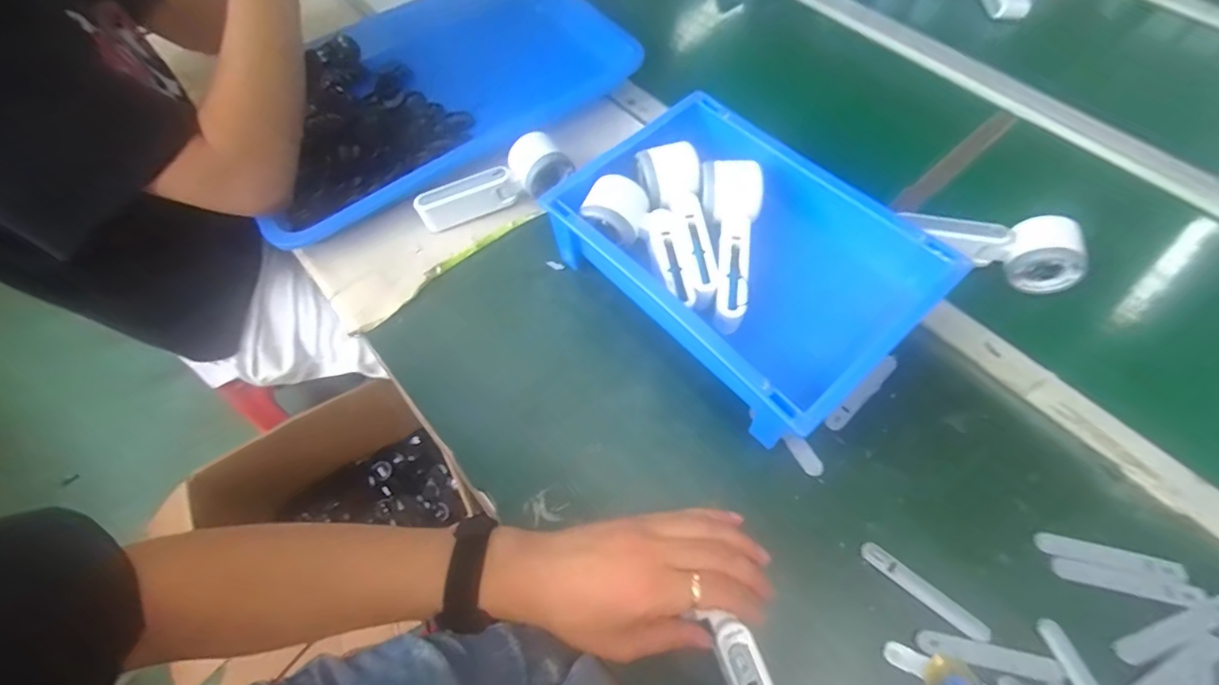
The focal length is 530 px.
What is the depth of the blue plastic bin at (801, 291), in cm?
48.7
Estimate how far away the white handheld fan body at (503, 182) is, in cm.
56.7
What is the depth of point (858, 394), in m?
0.46
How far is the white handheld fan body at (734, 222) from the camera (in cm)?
46.9
